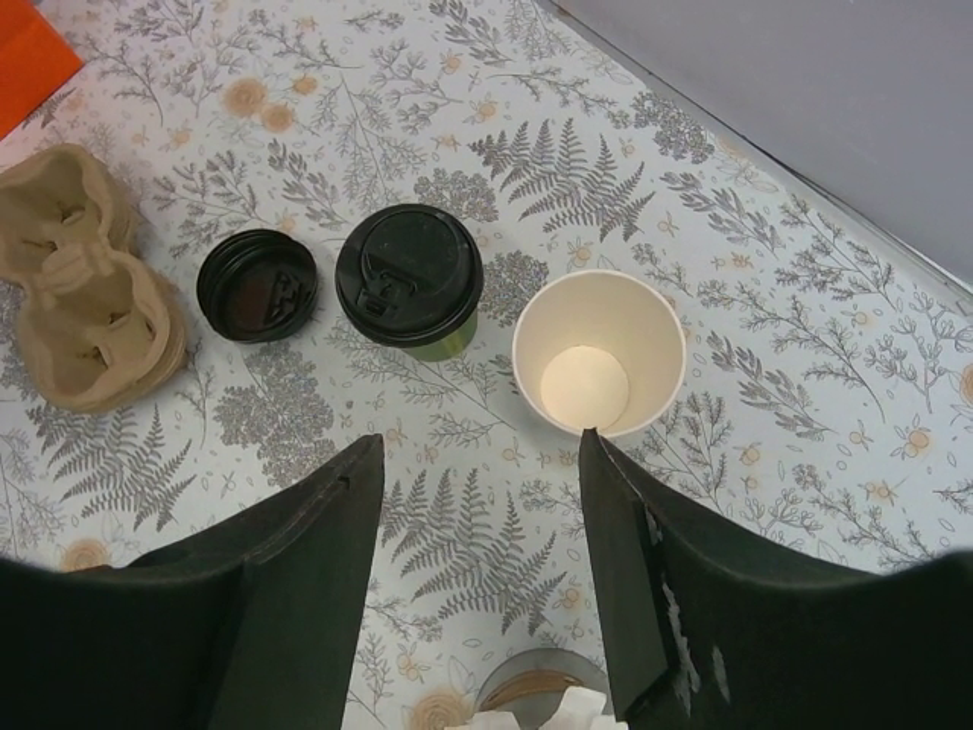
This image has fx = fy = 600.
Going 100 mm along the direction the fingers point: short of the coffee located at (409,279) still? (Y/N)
Y
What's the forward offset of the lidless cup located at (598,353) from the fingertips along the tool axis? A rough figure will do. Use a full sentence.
The gripper's remaining advance to be level with the lidless cup located at (598,353) is 194 mm.
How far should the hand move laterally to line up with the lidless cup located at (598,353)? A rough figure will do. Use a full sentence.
Relative to the jaws, the side-to-side position of the lidless cup located at (598,353) is 77 mm to the right.
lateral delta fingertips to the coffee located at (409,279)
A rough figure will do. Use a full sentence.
Measured left/right from the fingertips, the coffee located at (409,279) sits 45 mm to the left.
